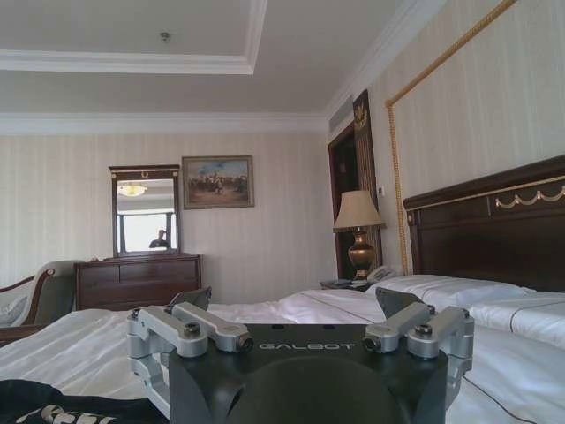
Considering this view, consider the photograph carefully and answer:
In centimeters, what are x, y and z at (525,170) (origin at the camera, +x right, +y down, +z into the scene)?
(104.4, -18.9, 145.3)

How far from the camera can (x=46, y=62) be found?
278.8 cm

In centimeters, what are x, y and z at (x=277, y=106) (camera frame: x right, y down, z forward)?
(-1.6, -122.6, 392.1)

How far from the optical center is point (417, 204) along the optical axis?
2.276 meters

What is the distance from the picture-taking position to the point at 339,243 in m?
4.007

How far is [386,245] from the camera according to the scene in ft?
9.367

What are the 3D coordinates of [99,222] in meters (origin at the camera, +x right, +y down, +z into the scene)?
(-1.919, 0.081, 3.677)

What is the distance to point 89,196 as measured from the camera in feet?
12.105

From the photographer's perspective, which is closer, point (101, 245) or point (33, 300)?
point (33, 300)

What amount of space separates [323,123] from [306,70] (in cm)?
112.2

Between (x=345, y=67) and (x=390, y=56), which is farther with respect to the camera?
(x=345, y=67)

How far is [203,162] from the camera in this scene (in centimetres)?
393.3

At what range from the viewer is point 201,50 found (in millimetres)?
2914

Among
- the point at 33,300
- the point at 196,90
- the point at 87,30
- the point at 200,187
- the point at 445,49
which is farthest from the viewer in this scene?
the point at 200,187

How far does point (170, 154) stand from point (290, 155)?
53.87 inches

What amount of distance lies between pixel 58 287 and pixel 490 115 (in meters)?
3.553

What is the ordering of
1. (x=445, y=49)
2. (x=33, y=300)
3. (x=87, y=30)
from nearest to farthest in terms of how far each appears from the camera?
(x=445, y=49)
(x=87, y=30)
(x=33, y=300)

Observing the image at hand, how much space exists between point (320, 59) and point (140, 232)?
251.6 centimetres

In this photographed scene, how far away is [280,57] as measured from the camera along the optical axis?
2.920 meters

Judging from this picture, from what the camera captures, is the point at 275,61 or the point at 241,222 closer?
the point at 275,61

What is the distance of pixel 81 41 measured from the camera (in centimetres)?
266.0

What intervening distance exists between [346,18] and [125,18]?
157.8cm

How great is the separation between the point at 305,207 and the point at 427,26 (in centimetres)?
229.0
